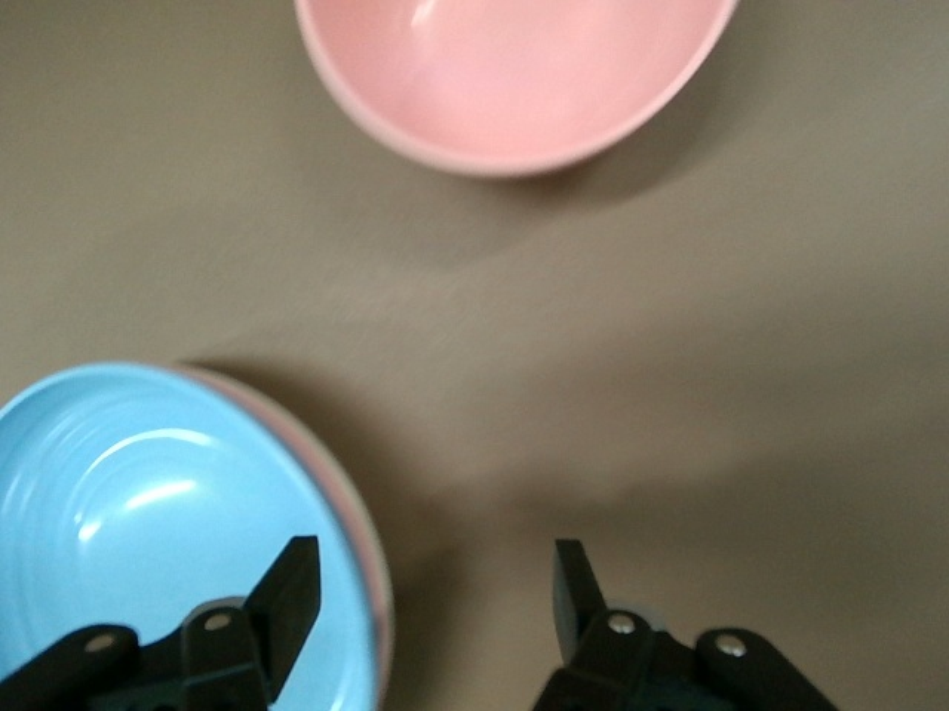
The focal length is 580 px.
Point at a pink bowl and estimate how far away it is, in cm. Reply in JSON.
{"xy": [519, 88], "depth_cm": 21.6}
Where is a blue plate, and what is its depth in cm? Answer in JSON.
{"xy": [150, 499], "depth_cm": 24.0}
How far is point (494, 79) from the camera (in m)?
0.217
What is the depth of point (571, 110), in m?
0.209
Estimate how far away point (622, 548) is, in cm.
22.6
